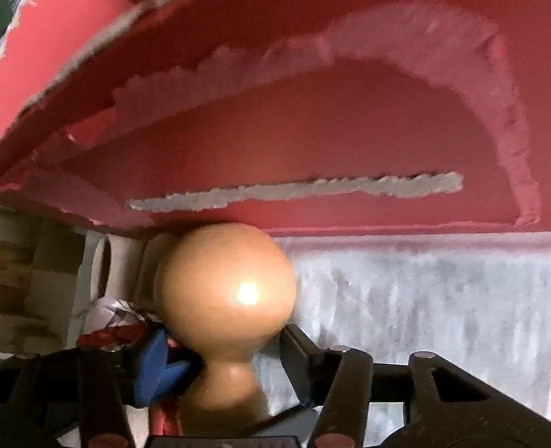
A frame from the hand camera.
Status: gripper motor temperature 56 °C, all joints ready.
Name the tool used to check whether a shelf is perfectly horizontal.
a spirit level

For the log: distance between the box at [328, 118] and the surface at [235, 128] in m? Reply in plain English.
~0.019 m

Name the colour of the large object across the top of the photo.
red

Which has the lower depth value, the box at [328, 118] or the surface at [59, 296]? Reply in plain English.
The box at [328, 118] sits closer.

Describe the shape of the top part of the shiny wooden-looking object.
rounded, like a ball

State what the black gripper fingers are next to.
The black gripper fingers are next to a shiny tan object with a rounded top.

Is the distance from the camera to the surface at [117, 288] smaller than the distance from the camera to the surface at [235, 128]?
no

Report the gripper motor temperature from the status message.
The gripper motor temperature is 56 °C.

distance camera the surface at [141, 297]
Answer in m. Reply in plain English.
0.184 m, roughly.

